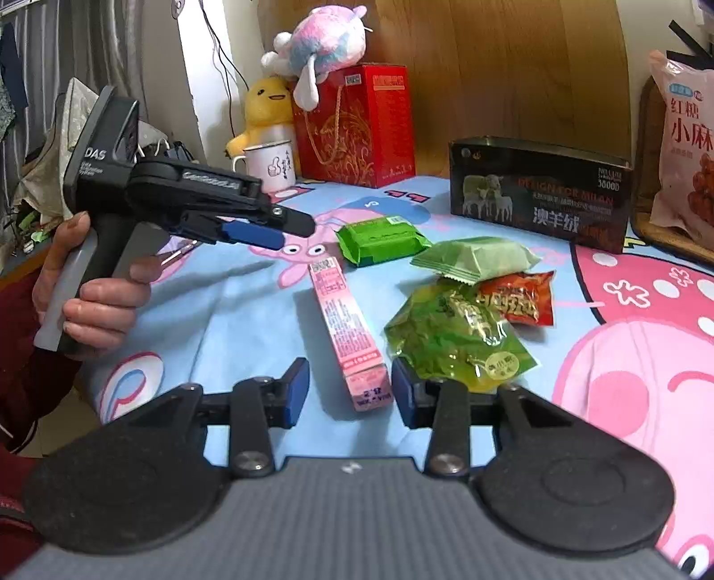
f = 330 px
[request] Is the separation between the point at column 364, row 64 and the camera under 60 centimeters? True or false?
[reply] true
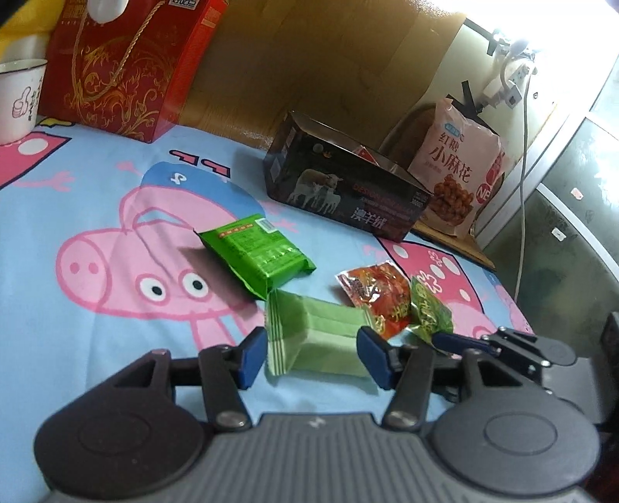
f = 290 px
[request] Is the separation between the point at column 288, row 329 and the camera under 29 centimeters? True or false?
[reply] true
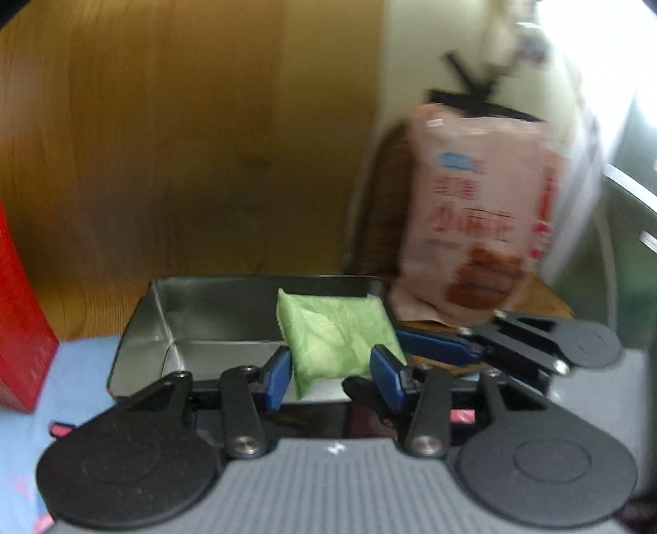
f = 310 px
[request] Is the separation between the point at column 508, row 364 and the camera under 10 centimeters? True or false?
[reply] false
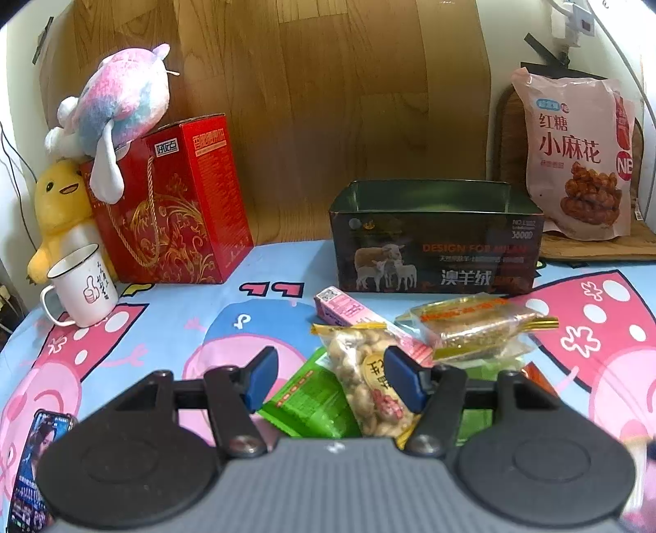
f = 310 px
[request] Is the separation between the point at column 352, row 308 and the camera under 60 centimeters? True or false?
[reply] true
